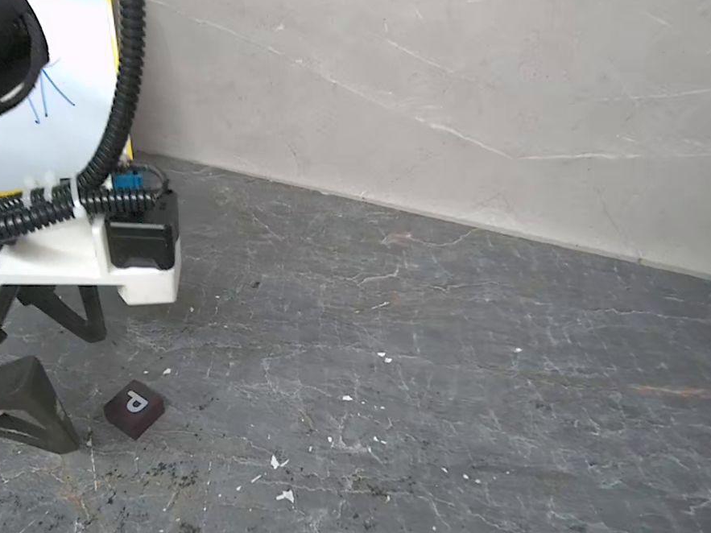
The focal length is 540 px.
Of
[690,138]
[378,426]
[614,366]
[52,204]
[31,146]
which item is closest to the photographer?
[52,204]

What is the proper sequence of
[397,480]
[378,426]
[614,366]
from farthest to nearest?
[614,366], [378,426], [397,480]

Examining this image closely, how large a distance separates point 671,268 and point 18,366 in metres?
0.595

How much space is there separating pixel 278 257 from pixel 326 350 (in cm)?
12.3

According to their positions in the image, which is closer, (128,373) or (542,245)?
(128,373)

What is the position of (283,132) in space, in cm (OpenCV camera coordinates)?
(-8.6, -13.9, 62.8)

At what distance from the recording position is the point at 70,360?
38.4cm

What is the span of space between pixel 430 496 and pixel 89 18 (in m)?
0.508

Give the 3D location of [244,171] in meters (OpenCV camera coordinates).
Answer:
(-0.140, -0.107, 0.662)

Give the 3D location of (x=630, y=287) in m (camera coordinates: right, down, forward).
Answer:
(0.241, 0.022, 0.543)

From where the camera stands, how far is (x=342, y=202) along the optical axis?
1.973ft

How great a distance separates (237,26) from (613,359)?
0.466 m

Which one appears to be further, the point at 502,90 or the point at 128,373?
the point at 502,90

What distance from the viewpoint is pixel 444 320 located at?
1.569ft

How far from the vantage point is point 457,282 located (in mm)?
520

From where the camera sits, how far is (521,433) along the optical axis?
15.57 inches

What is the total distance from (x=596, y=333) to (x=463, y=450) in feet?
0.580

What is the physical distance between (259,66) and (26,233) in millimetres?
431

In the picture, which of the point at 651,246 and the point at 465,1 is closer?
the point at 465,1

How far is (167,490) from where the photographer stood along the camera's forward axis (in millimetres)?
316

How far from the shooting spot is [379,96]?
23.33 inches

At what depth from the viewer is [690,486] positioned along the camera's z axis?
38.1cm

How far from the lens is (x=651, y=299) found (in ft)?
1.747
